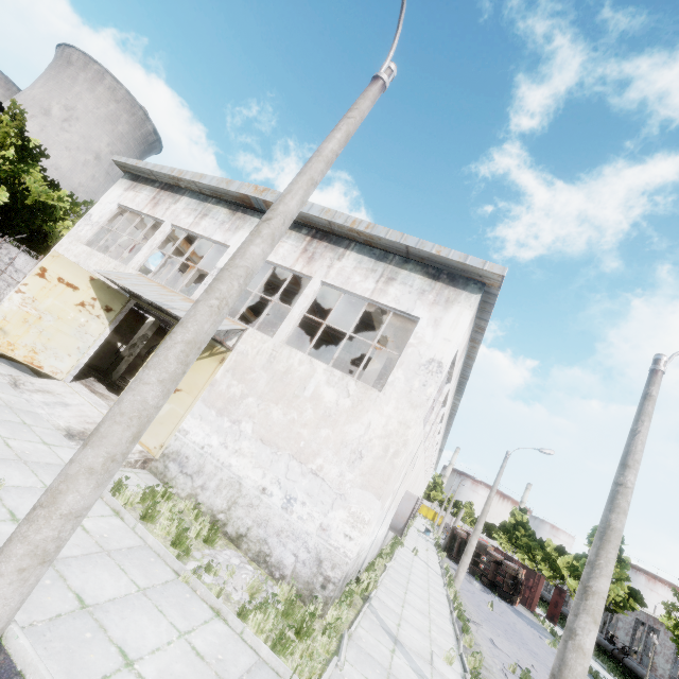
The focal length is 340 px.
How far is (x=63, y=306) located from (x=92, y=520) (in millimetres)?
9366

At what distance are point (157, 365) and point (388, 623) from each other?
10.6 metres

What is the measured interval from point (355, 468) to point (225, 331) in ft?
21.2

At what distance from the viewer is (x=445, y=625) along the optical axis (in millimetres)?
12617

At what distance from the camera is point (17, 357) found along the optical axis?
468 inches

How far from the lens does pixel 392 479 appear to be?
9.00m

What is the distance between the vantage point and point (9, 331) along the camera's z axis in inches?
461

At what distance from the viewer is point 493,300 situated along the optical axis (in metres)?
11.0

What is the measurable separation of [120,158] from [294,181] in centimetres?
1774

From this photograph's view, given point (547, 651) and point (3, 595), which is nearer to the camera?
point (3, 595)

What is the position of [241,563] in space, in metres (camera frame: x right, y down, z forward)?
(-2.35, 5.38, 8.13)

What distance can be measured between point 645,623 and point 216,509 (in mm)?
44603

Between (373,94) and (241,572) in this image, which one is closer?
(373,94)

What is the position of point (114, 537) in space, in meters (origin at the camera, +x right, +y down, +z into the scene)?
(-4.21, 3.69, 6.34)

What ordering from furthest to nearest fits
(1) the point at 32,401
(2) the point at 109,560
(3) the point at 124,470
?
1. (1) the point at 32,401
2. (3) the point at 124,470
3. (2) the point at 109,560

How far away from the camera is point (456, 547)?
33.1 metres

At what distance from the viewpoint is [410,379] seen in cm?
970

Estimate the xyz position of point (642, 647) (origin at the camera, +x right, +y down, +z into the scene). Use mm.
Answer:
(25859, 26312, 28984)

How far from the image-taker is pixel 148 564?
242 inches

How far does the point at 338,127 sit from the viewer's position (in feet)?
16.3

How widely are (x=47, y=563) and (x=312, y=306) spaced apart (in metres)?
18.8

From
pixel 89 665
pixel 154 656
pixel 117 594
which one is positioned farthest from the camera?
pixel 117 594

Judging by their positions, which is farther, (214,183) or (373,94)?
(214,183)
